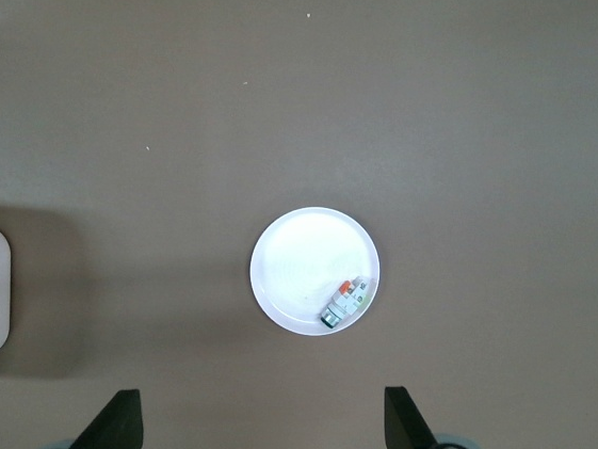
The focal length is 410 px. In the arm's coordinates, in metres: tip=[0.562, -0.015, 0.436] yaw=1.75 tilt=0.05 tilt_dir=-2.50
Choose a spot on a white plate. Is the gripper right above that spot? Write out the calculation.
White plate: at (293, 266)
Going straight down, the gripper lands at: (286, 264)
Gap right in the image ≈ 0.011 m
Gap up in the image ≈ -0.003 m
Image right, in the arm's axes = (cos(yaw), sin(yaw)) = (cos(1.75), sin(1.75)) = (-0.178, 0.984)
Image up, in the arm's axes = (-sin(yaw), cos(yaw)) = (-0.984, -0.178)
Move = gap right · image right + gap up · image up = 0.011 · (-0.178, 0.984) + (-0.003) · (-0.984, -0.178) = (0.001, 0.011) m
Target = tip + move = (0.562, -0.015) + (0.001, 0.011) = (0.563, -0.004) m
Distance to move = √(0.001² + 0.011²) = 0.011 m
Lined up (within 0.02 m)? 0.011 < 0.02, so yes
